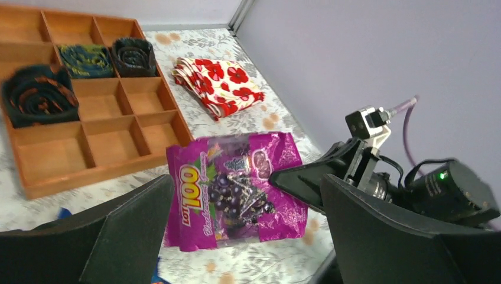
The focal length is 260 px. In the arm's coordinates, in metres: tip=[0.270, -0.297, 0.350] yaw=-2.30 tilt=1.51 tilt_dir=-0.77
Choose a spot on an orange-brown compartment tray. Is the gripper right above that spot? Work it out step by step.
Orange-brown compartment tray: at (74, 154)
Spot straight below the gripper: (133, 268)
Error right in the picture ≈ -0.134 m
Error up in the picture ≈ 0.156 m
Picture right, in the arm's axes = (cos(yaw), sin(yaw)) = (cos(-2.30), sin(-2.30)) = (-0.666, -0.746)
Picture up, in the arm's axes = (-sin(yaw), cos(yaw)) = (0.746, -0.666)
Move = error right × picture right + error up × picture up = -0.134 × (-0.666, -0.746) + 0.156 × (0.746, -0.666) = (0.206, -0.004) m
New position = tip + move = (0.270, -0.297) + (0.206, -0.004) = (0.476, -0.301) m
Distance to move = √(0.206² + (-0.004)²) = 0.206 m
Lined up (within 0.02 m)? 0.206 ≥ 0.02, so no
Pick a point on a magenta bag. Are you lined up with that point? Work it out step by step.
Magenta bag: at (230, 209)
Spot straight below the gripper: (133, 268)
Error right in the picture ≈ 0.057 m
Error up in the picture ≈ 0.036 m
Picture right, in the arm's axes = (cos(yaw), sin(yaw)) = (cos(-2.30), sin(-2.30)) = (-0.666, -0.746)
Picture up, in the arm's axes = (-sin(yaw), cos(yaw)) = (0.746, -0.666)
Move = error right × picture right + error up × picture up = 0.057 × (-0.666, -0.746) + 0.036 × (0.746, -0.666) = (-0.011, -0.066) m
New position = tip + move = (0.270, -0.297) + (-0.011, -0.066) = (0.259, -0.363) m
Distance to move = √((-0.011)² + (-0.066)²) = 0.067 m
Lined up (within 0.02 m)? 0.067 ≥ 0.02, so no
